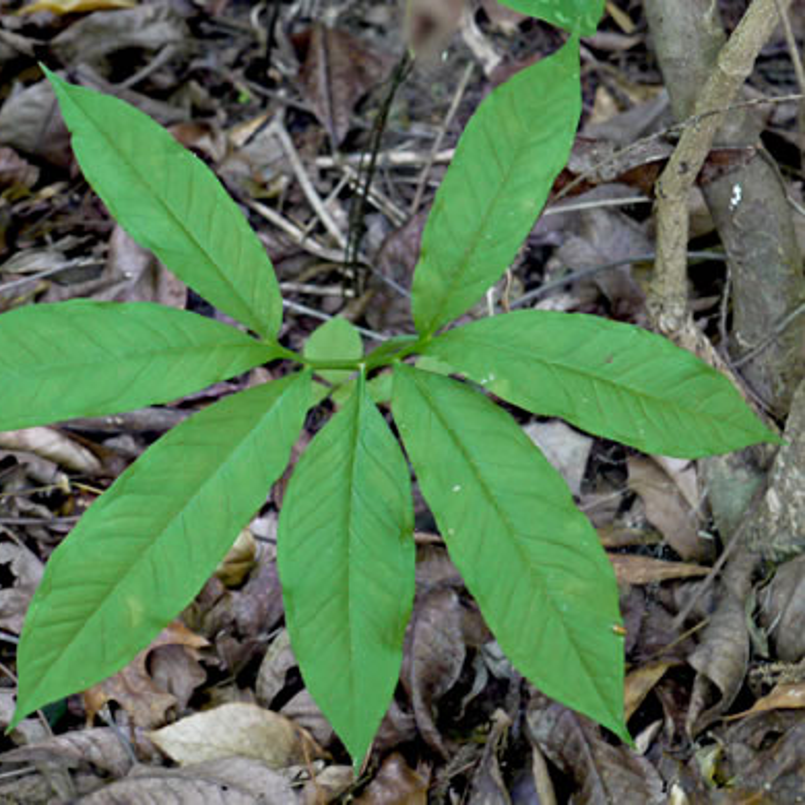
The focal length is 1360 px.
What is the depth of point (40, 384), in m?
0.449
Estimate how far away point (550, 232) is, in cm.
71.5
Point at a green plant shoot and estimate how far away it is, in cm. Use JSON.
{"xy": [353, 446], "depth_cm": 47.3}
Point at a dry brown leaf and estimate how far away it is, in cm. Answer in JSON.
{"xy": [236, 737], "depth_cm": 55.5}
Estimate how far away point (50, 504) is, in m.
0.644
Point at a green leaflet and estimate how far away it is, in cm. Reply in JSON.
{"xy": [69, 366], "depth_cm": 45.4}
